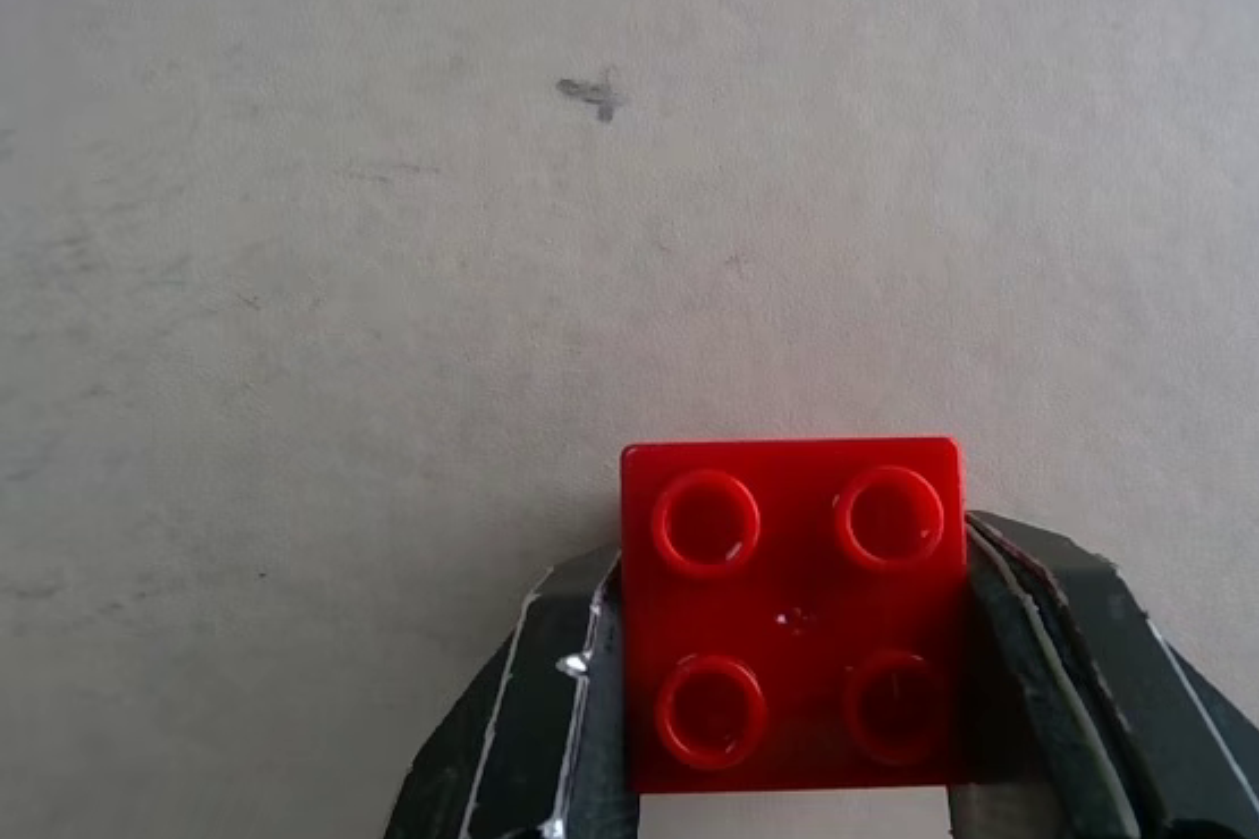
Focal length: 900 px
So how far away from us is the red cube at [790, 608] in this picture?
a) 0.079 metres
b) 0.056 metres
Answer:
a
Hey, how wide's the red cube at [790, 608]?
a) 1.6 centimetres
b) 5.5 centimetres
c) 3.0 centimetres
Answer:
c
